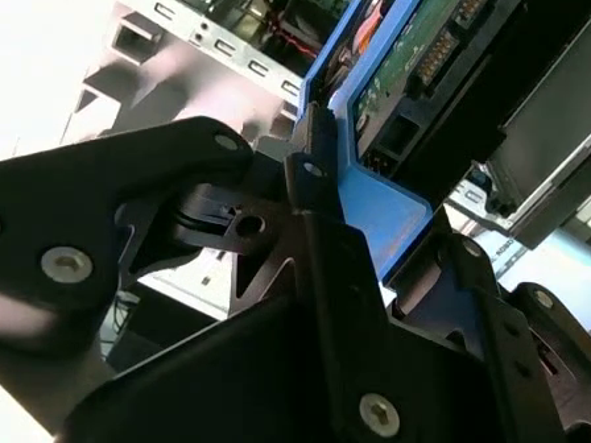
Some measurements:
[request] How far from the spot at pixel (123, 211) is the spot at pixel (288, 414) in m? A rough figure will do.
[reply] 0.04
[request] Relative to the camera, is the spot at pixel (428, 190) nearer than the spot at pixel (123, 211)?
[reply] no
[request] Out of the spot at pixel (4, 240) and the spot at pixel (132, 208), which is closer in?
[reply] spot at pixel (4, 240)
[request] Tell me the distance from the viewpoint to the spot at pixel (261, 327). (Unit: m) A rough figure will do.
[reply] 0.08
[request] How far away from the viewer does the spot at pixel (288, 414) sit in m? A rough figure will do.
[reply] 0.07
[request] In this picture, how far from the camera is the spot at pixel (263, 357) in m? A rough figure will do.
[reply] 0.08
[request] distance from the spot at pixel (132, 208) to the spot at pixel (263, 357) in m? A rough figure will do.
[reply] 0.04
